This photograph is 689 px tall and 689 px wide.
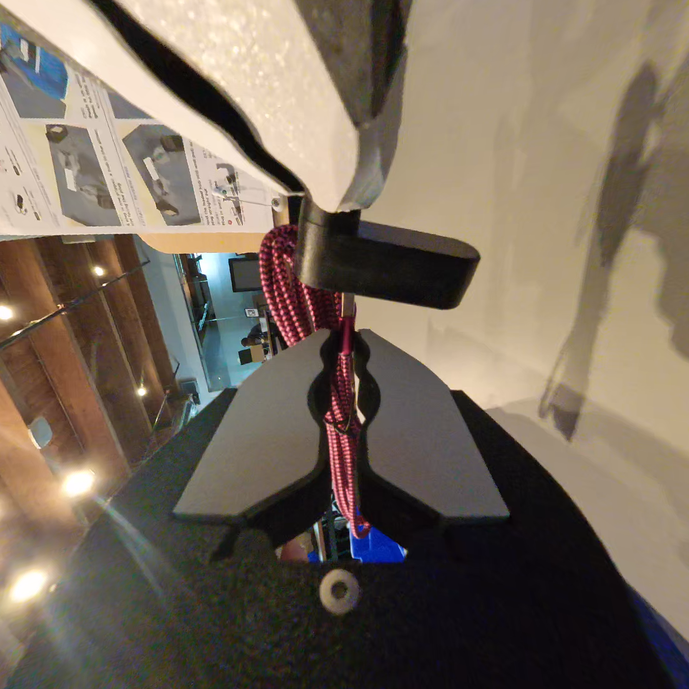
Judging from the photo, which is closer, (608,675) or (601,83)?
(608,675)

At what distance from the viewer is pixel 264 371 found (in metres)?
0.101

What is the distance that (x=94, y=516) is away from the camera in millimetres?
4164

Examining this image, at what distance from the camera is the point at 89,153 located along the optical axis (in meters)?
0.467

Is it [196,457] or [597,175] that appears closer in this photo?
[196,457]

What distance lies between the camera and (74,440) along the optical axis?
165.99 inches

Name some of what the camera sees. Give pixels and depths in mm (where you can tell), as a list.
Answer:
- beige board (551, 174): 193 mm
- red-and-black braided usb cable (286, 287)
- black hub (386, 269): 107 mm

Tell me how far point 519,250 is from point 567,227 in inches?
1.41

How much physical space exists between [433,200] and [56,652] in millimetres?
342

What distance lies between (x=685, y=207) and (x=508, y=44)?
149 millimetres

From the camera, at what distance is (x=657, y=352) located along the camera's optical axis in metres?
0.154

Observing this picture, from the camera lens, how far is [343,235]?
10.3cm

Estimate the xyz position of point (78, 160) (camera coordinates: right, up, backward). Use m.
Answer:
(-0.363, 0.250, -0.470)

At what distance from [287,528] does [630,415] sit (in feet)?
0.613

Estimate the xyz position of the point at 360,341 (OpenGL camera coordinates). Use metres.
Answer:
(0.006, 0.001, -0.116)

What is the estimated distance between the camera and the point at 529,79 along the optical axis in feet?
0.651

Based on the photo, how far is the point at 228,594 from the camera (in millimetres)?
47

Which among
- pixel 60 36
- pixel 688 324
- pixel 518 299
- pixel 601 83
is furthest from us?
pixel 518 299
